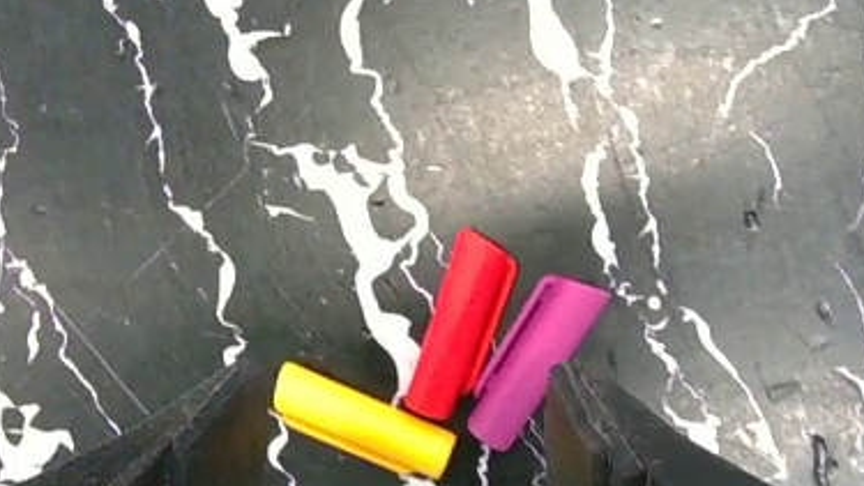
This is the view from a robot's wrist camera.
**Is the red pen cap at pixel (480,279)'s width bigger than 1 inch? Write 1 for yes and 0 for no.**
0

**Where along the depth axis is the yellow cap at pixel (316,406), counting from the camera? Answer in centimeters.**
around 20.1 centimeters

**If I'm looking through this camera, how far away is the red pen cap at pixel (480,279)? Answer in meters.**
around 0.196 meters

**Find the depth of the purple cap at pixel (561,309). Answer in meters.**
around 0.194 meters

